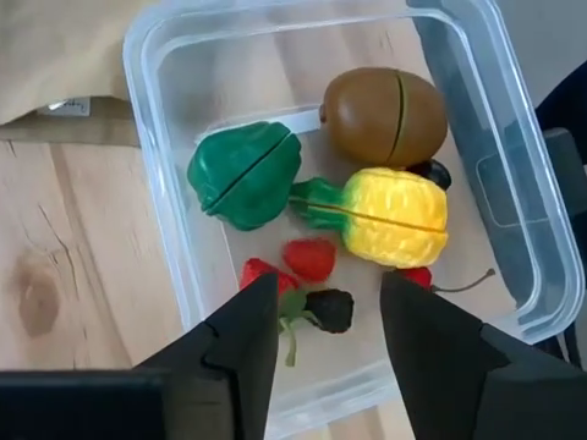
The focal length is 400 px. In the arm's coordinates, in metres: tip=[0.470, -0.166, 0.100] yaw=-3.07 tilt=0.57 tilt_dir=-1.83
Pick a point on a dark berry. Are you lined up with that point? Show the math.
Dark berry: pixel (333, 309)
Spot straight below the gripper: (287, 295)
Error right in the picture ≈ 0.025 m
Error up in the picture ≈ -0.008 m
Picture right, in the arm's axes = (cos(yaw), sin(yaw)) = (cos(-3.07), sin(-3.07)) = (-0.997, -0.072)
Picture up, in the arm's axes = (-sin(yaw), cos(yaw)) = (0.072, -0.997)
Move = error right · picture right + error up · picture up = 0.025 · (-0.997, -0.072) + (-0.008) · (0.072, -0.997) = (-0.026, 0.006) m
New position = tip + move = (0.470, -0.166) + (-0.026, 0.006) = (0.444, -0.160) m
Length of the move = √((-0.026)² + 0.006²) = 0.027 m
Lined up (within 0.02 m)? 0.027 ≥ 0.02, so no
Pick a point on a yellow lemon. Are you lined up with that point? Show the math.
Yellow lemon: pixel (398, 219)
Spot straight below the gripper: (287, 295)
Error right in the picture ≈ 0.049 m
Error up in the picture ≈ 0.034 m
Picture right, in the arm's axes = (cos(yaw), sin(yaw)) = (cos(-3.07), sin(-3.07)) = (-0.997, -0.072)
Picture up, in the arm's axes = (-sin(yaw), cos(yaw)) = (0.072, -0.997)
Move = error right · picture right + error up · picture up = 0.049 · (-0.997, -0.072) + 0.034 · (0.072, -0.997) = (-0.046, -0.037) m
New position = tip + move = (0.470, -0.166) + (-0.046, -0.037) = (0.424, -0.203) m
Length of the move = √((-0.046)² + (-0.037)²) = 0.059 m
Lined up (within 0.02 m)? 0.059 ≥ 0.02, so no
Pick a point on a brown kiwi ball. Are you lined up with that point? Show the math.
Brown kiwi ball: pixel (383, 116)
Spot straight below the gripper: (287, 295)
Error right in the picture ≈ 0.043 m
Error up in the picture ≈ 0.085 m
Picture right, in the arm's axes = (cos(yaw), sin(yaw)) = (cos(-3.07), sin(-3.07)) = (-0.997, -0.072)
Picture up, in the arm's axes = (-sin(yaw), cos(yaw)) = (0.072, -0.997)
Move = error right · picture right + error up · picture up = 0.043 · (-0.997, -0.072) + 0.085 · (0.072, -0.997) = (-0.037, -0.088) m
New position = tip + move = (0.470, -0.166) + (-0.037, -0.088) = (0.433, -0.254) m
Length of the move = √((-0.037)² + (-0.088)²) = 0.095 m
Lined up (within 0.02 m)? 0.095 ≥ 0.02, so no
